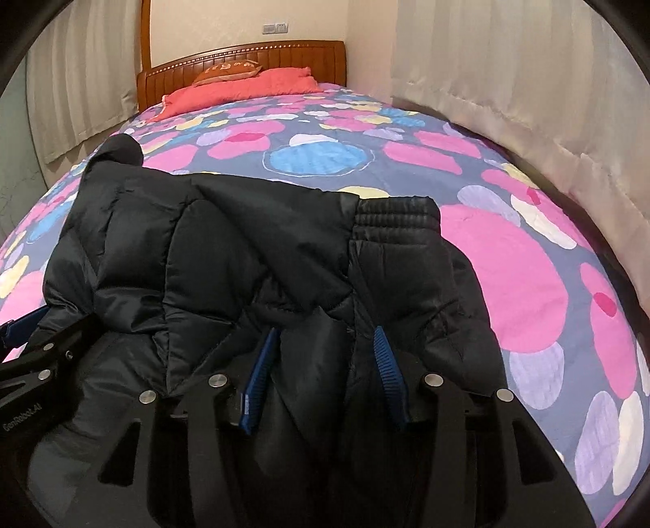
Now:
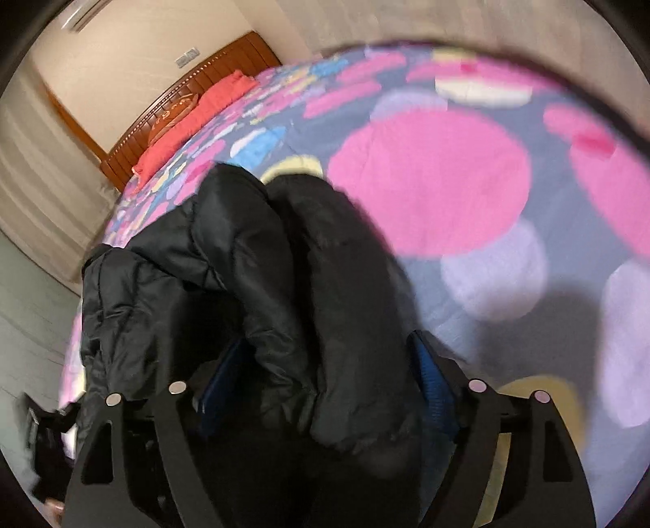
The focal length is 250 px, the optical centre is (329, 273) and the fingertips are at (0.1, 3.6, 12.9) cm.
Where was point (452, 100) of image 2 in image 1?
[523, 219]
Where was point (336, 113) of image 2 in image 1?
[423, 172]
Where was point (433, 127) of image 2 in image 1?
[509, 235]
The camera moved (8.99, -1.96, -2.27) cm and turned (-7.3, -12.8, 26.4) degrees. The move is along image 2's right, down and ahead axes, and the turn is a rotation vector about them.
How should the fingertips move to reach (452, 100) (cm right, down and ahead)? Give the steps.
Match in image 1: (523, 219)
Lens distortion: too large to triangulate
Estimated depth ≈ 17.7 cm
Right of the camera ≈ 12.0 cm
Down from the camera ≈ -16.8 cm
From the fingertips = (right, down, depth) − fingertips = (12.0, -16.8, 17.7) − (0.1, 3.6, 12.9) = (11.9, -20.4, 4.8) cm
If I closed now, would that point be between the fingertips? no
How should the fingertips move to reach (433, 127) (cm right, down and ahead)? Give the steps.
Match in image 1: (509, 235)
Lens distortion: too large to triangulate
Estimated depth ≈ 16.7 cm
Right of the camera ≈ 8.6 cm
Down from the camera ≈ -12.0 cm
From the fingertips = (right, down, depth) − fingertips = (8.6, -12.0, 16.7) − (0.1, 3.6, 12.9) = (8.5, -15.6, 3.8) cm
If I closed now, would that point be between the fingertips? no
